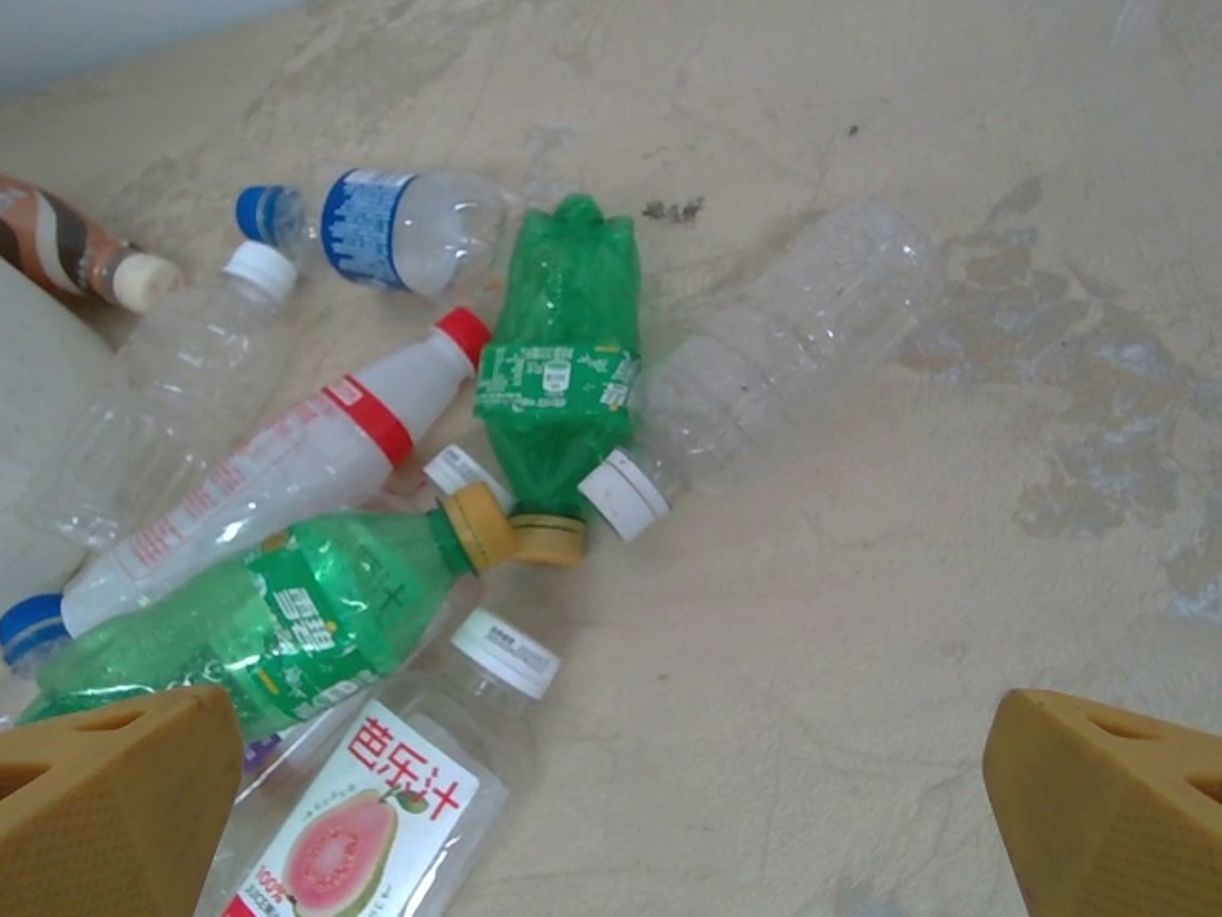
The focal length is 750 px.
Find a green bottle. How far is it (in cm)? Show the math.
Location: (298, 621)
Edges: (233, 561), (312, 715)
Span in the image = sqrt((312 - 233)^2 + (715 - 561)^2) = 173 px
Real span: about 5.6 cm
Distance = focal length * real span / span in the image = 750 * 5.6 / 173 = 24.3 cm
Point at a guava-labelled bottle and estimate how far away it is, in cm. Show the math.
Location: (384, 835)
Edges: (335, 747), (482, 850)
Span in the image = sqrt((482 - 335)^2 + (850 - 747)^2) = 179 px
Real span: about 6.2 cm
Distance = focal length * real span / span in the image = 750 * 6.2 / 179 = 26.0 cm
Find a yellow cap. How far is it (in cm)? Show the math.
Location: (548, 539)
Edges: (544, 563), (548, 516)
Span in the image = sqrt((548 - 544)^2 + (563 - 516)^2) = 47 px
Real span: about 1.9 cm
Distance = focal length * real span / span in the image = 750 * 1.9 / 47 = 30.3 cm
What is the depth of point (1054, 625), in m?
0.274
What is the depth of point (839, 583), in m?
0.295
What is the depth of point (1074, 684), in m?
0.266
